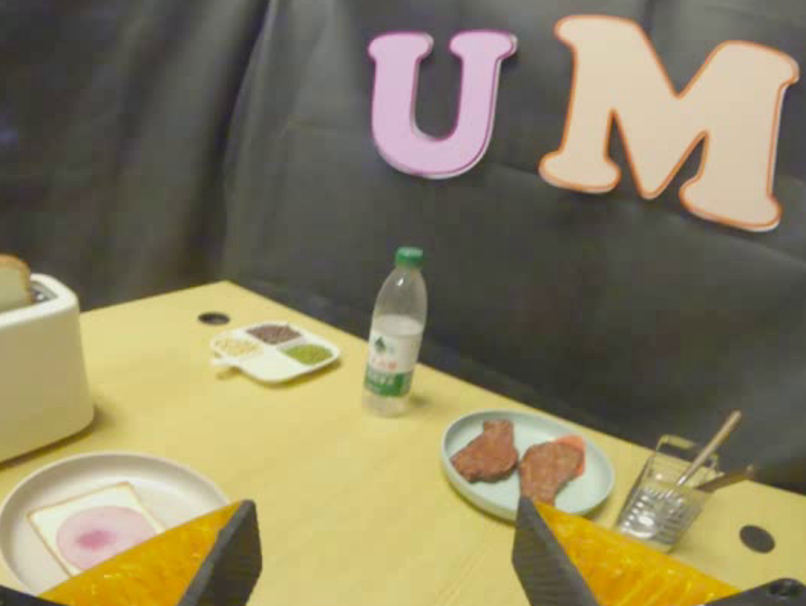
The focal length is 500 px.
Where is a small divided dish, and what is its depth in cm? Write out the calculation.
Position in the image: (276, 352)
Edge pixels: (213, 352), (339, 352)
Apparent size = 339 - 213 = 126 px
Physical size ~ 18.4 cm
Distance = focal length * physical size / apparent size = 500 * 18.4 / 126 = 73.0 cm
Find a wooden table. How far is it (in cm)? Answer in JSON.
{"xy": [356, 528], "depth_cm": 42.8}
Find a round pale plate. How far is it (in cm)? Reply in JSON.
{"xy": [19, 531], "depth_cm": 28.1}
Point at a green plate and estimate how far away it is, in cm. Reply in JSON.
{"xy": [475, 491], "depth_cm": 46.2}
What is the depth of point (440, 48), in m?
0.750
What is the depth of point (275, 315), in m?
0.885
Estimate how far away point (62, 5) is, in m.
0.631
